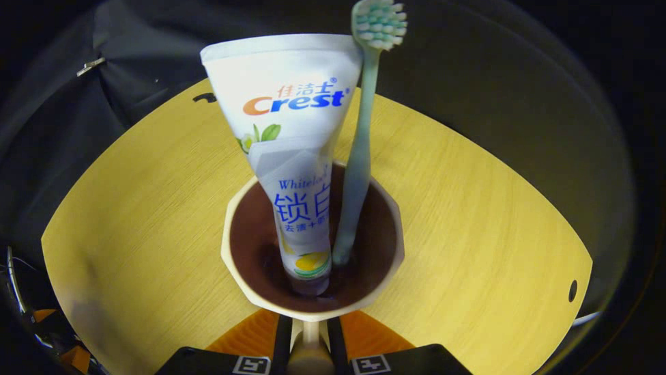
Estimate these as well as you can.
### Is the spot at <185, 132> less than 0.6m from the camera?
Yes

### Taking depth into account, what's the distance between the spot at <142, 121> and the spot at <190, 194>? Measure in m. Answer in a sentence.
The Euclidean distance from the spot at <142, 121> to the spot at <190, 194> measures 0.354m.

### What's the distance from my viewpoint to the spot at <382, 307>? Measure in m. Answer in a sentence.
Measured from the camera, the spot at <382, 307> is 0.204m away.

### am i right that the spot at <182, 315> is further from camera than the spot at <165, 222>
No

